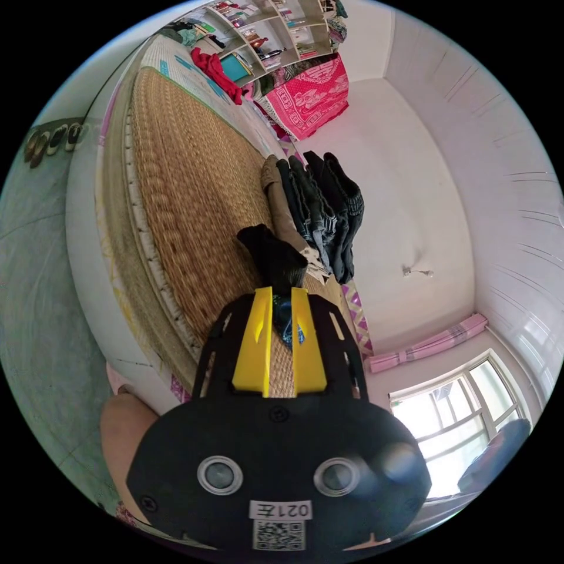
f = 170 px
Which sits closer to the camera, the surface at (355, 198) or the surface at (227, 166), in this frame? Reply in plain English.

Comparing how far the surface at (355, 198) and the surface at (227, 166) are from the camera, the nearer is the surface at (227, 166).

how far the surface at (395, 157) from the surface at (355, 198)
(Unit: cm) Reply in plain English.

Measured point to point, the surface at (395, 157) and the surface at (355, 198) are 271.1 centimetres apart.

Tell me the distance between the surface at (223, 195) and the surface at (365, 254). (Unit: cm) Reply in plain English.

Going straight from the surface at (223, 195) to the surface at (365, 254) covers 249.2 centimetres.

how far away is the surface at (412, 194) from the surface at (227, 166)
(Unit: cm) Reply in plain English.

The estimated distance from the surface at (412, 194) to the surface at (227, 166) is 278.6 centimetres.

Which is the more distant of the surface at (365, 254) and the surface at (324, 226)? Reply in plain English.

For the surface at (365, 254) versus the surface at (324, 226), the deeper object is the surface at (365, 254).

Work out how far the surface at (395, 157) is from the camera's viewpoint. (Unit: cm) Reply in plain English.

The distance from the camera to the surface at (395, 157) is 169.8 centimetres.

